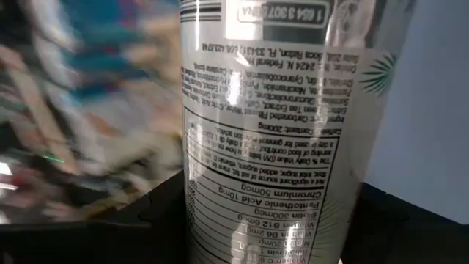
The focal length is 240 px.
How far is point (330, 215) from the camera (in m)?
0.06
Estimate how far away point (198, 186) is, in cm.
6.7
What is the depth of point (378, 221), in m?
0.07
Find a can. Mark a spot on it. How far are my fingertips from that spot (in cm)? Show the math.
Where the fingertips would meet: pixel (258, 175), depth ≈ 11.0 cm
Can: pixel (289, 61), depth ≈ 4.9 cm
Forward = object depth - fingertip depth = 4.9 - 11.0 = -6.1 cm
Right of the fingertips ≈ 0.1 cm
Down from the fingertips ≈ -3.4 cm
Distance = sqrt(forward^2 + right^2 + down^2) = sqrt((-6.1)^2 + 0.1^2 + (-3.4)^2) = 7.0 cm
